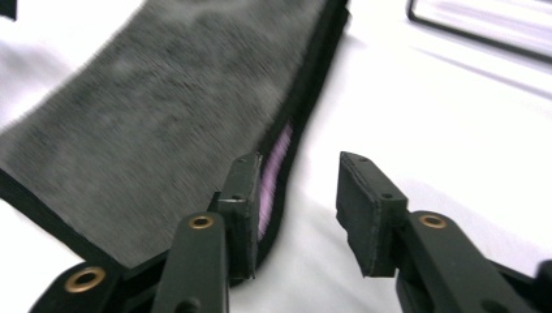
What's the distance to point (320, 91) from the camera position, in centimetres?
18 cm
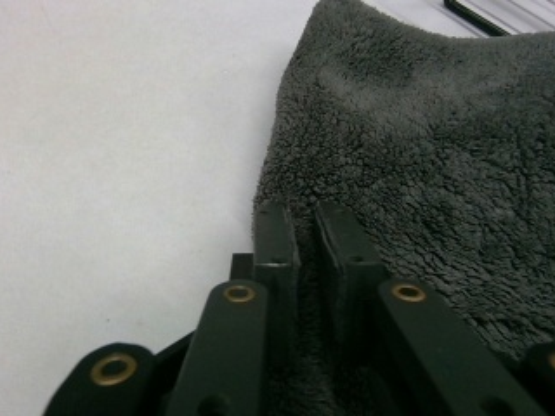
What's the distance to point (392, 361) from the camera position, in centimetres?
6 cm
